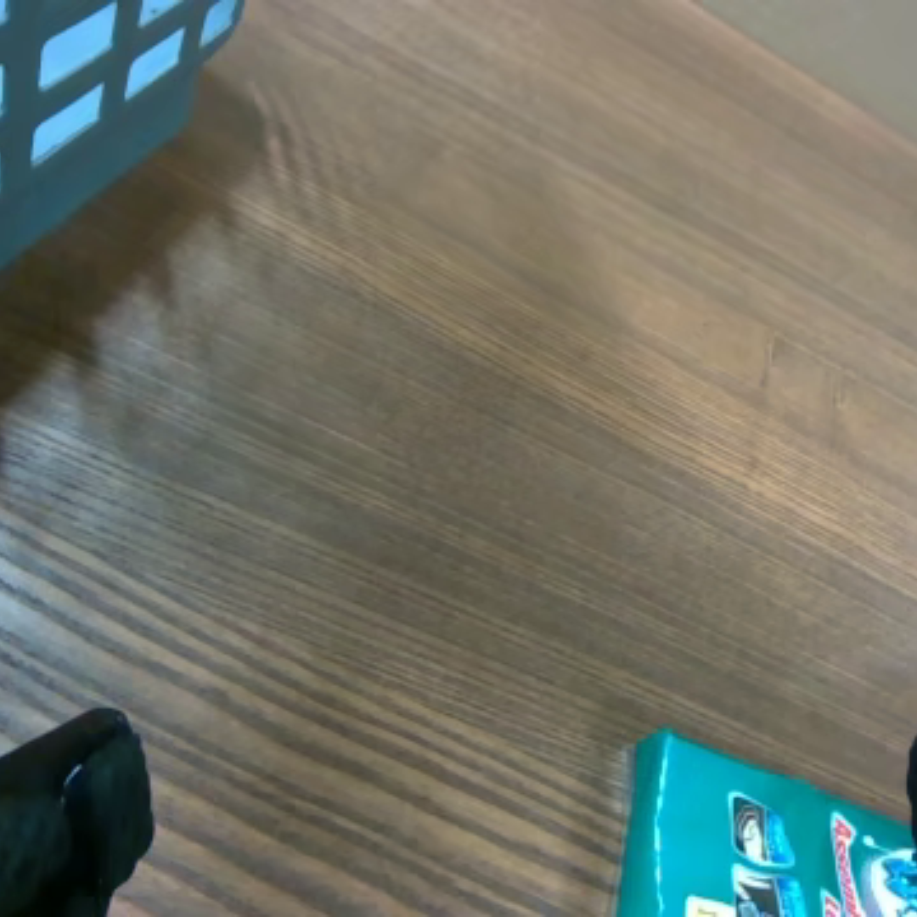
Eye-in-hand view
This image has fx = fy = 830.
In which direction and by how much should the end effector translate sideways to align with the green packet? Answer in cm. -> right 5.3
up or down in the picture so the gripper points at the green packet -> down
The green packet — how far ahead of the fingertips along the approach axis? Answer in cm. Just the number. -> 7.2
